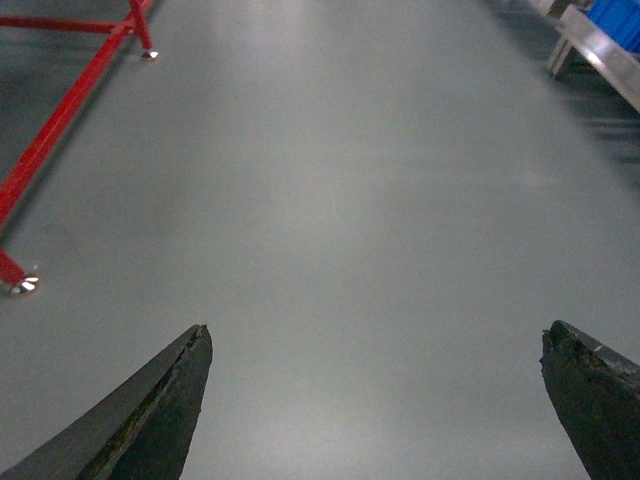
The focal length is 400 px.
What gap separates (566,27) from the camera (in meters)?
1.85

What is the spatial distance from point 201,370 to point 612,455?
0.366 ft

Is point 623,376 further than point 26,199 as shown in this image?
No

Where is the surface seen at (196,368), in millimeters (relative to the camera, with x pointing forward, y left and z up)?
(98, 32, -29)

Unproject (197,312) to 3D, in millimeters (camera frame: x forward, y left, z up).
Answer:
(1085, 345, -170)

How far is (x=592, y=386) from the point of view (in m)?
0.08

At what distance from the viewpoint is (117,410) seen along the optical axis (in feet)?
0.23

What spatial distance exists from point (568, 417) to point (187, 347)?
114mm

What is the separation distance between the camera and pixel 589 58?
67.99 inches

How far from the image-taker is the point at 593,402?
0.08m

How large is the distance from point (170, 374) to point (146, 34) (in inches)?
90.62

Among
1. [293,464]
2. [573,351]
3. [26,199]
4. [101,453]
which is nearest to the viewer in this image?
[101,453]

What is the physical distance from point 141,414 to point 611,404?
0.09m

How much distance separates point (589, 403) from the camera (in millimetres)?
80

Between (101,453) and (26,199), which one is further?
(26,199)

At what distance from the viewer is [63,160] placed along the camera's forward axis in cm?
145.0

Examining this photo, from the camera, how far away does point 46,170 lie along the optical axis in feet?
4.63
